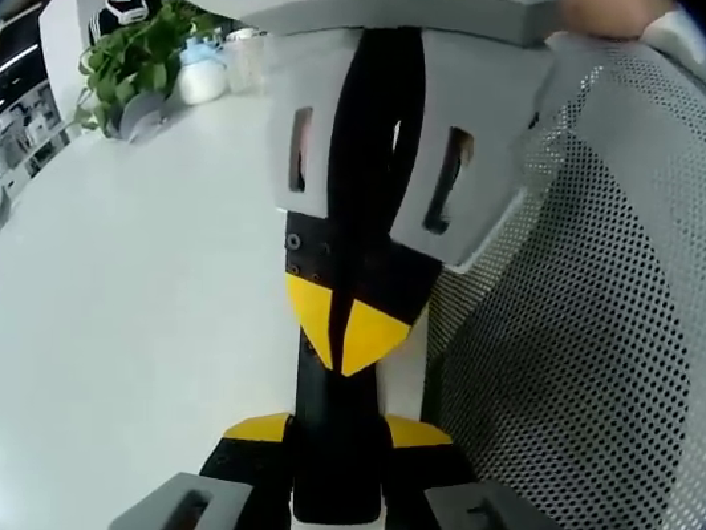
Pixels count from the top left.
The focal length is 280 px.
measured depth of pixel (182, 182): 10.9 inches
3D distance between pixel (207, 243) and pixel (258, 380): 5.1 inches
camera-to-pixel (207, 243) distance: 8.7 inches
